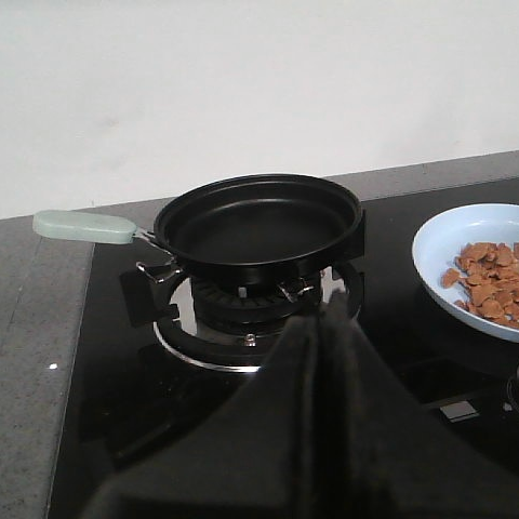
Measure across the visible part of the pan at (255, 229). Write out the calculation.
Physical size ≈ 19.0 cm
Opposite edges: (92, 241), (359, 223)
Size in the image = √((359 − 92)² + (241 − 223)²) = 268 px
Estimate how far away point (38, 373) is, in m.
0.402
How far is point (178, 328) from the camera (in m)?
0.417
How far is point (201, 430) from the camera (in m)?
0.070
